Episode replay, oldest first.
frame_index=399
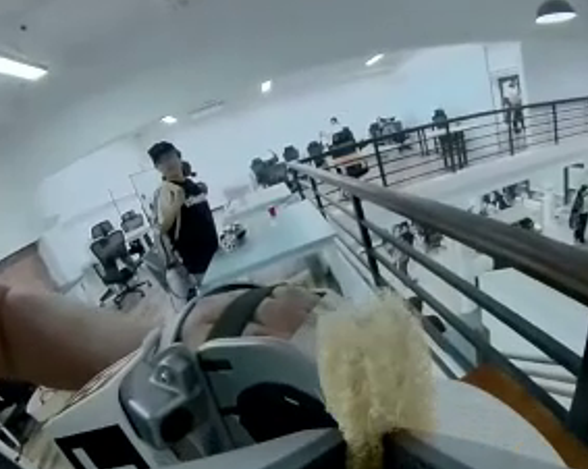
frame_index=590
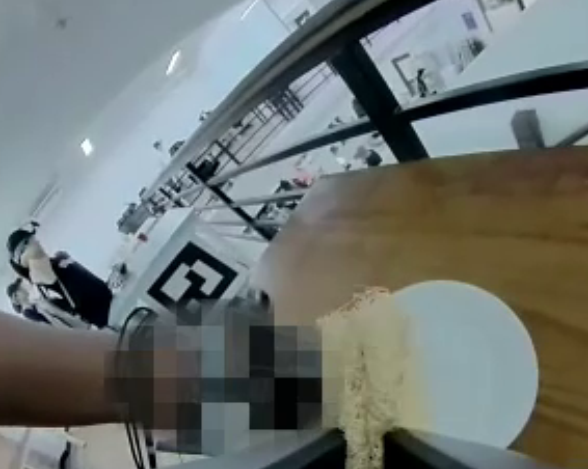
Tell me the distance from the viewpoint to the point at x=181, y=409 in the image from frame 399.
133 millimeters
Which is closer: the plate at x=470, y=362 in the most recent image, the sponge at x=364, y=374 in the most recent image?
the sponge
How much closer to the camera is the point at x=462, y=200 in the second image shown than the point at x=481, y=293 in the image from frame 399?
353 millimeters
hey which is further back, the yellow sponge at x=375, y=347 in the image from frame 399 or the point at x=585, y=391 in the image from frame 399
the point at x=585, y=391 in the image from frame 399
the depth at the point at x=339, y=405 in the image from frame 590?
96 millimeters
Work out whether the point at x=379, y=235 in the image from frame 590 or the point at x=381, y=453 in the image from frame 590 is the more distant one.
the point at x=379, y=235 in the image from frame 590
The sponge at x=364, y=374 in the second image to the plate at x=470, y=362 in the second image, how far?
207 millimeters
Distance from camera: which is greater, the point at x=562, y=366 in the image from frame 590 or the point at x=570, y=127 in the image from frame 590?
the point at x=570, y=127 in the image from frame 590
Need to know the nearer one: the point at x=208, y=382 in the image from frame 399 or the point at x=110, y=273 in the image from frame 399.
the point at x=208, y=382 in the image from frame 399
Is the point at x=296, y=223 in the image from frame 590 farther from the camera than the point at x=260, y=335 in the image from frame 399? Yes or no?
yes
